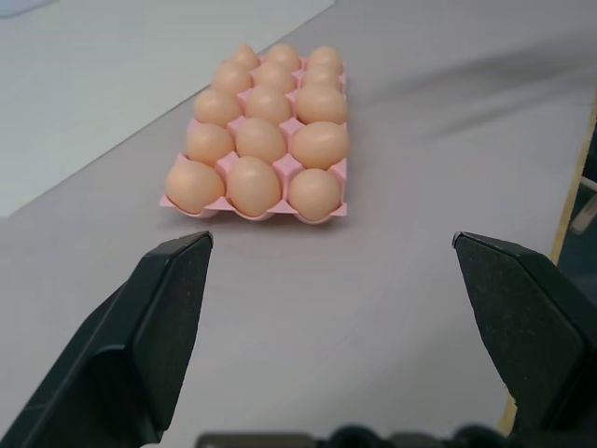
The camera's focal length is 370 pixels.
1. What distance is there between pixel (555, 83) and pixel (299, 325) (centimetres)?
Approx. 41.7 centimetres
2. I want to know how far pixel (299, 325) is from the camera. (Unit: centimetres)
Approx. 22.9 centimetres
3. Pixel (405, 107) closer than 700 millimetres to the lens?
Yes
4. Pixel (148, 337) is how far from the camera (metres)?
Approx. 0.063 metres
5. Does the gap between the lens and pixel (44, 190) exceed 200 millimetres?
Yes
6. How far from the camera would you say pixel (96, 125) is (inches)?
Approx. 14.6 inches
